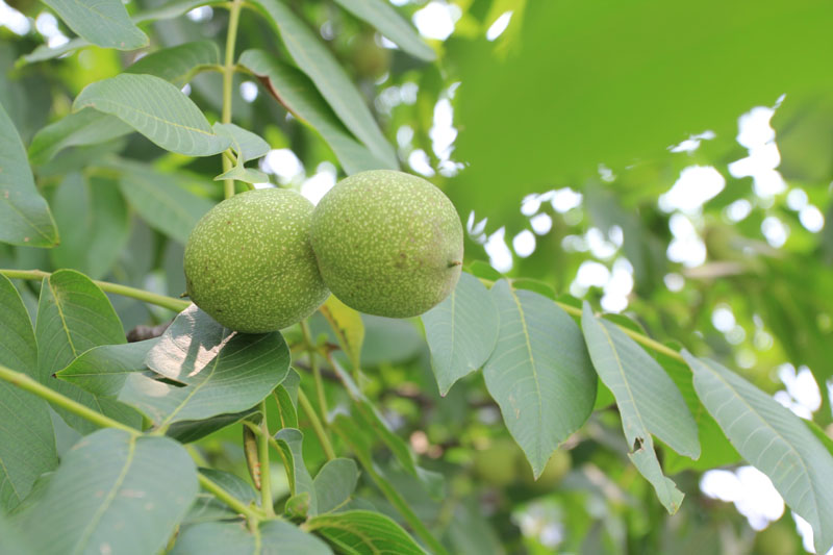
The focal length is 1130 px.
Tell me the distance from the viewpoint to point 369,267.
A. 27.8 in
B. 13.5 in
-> B
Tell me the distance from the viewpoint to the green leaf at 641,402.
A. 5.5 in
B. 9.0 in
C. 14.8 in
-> C
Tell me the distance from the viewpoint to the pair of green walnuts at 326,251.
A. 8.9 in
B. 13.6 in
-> B
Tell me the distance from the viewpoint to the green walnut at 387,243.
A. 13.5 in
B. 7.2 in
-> A
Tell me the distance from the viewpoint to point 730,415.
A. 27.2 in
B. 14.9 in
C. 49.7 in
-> B
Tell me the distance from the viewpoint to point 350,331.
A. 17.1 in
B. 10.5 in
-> A
